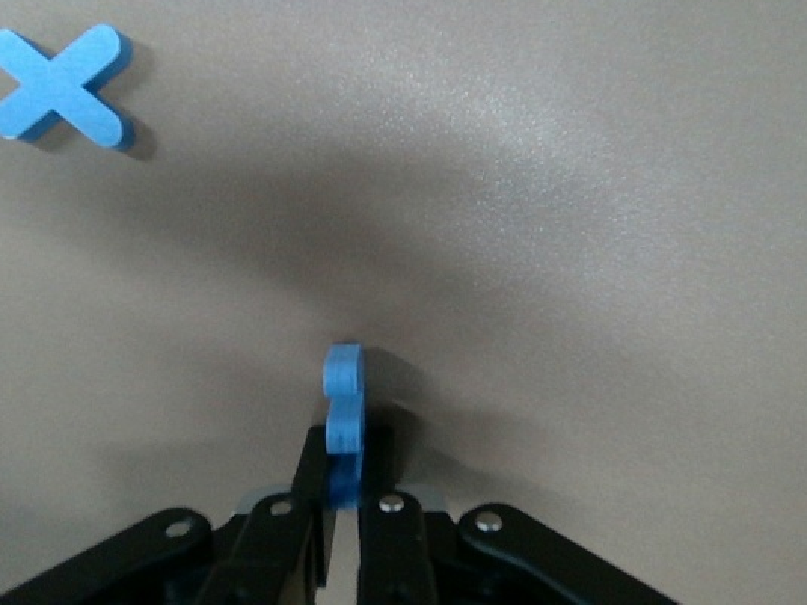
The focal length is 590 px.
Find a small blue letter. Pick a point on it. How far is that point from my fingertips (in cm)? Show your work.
Where the fingertips would meet: pixel (351, 457), depth ≈ 16.4 cm
Small blue letter: pixel (343, 385), depth ≈ 14.0 cm
Forward = object depth - fingertip depth = 14.0 - 16.4 = -2.4 cm
Right of the fingertips ≈ 0.0 cm
Down from the fingertips ≈ -2.6 cm
Total distance = √(forward² + right² + down²) = √((-2.4)² + 0.0² + (-2.6)²) = 3.5 cm
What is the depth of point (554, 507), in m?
0.156
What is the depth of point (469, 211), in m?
0.147
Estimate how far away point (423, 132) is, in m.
0.144
